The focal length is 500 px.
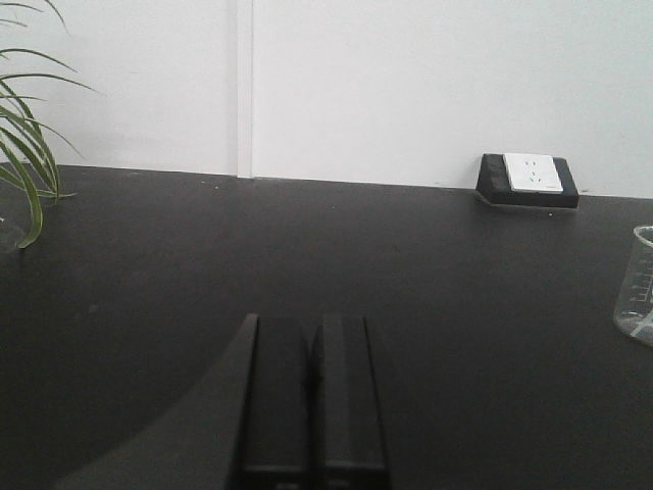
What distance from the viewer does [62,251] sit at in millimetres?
581

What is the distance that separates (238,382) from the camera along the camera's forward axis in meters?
0.091

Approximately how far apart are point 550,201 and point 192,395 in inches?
34.17

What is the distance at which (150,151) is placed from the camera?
0.909 metres

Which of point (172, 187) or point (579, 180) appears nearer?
point (172, 187)

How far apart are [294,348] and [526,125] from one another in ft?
2.939

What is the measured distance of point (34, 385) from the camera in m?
0.365

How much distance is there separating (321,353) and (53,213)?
0.693 metres

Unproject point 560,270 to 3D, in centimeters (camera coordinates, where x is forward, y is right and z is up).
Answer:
(61.7, 30.0, -5.7)

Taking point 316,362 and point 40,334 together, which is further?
point 40,334

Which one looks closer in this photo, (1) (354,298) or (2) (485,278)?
(1) (354,298)

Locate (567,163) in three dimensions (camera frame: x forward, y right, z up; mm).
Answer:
(918, 459, 108)

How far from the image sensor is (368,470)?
0.076 metres

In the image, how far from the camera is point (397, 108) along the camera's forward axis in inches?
34.79

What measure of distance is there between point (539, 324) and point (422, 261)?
0.520ft

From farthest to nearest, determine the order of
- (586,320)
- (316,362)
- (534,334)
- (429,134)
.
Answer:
(429,134) → (586,320) → (534,334) → (316,362)

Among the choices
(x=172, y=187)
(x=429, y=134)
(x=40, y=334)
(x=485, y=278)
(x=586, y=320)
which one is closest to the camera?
(x=40, y=334)

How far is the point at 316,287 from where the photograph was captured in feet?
1.755

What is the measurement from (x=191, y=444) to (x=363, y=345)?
4.2 cm

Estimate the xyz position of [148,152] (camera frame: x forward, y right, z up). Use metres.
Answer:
(0.910, -0.300, 0.127)

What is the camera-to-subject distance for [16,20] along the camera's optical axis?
83.2 cm

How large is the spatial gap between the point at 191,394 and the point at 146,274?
0.478 meters

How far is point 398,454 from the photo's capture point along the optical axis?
0.078m
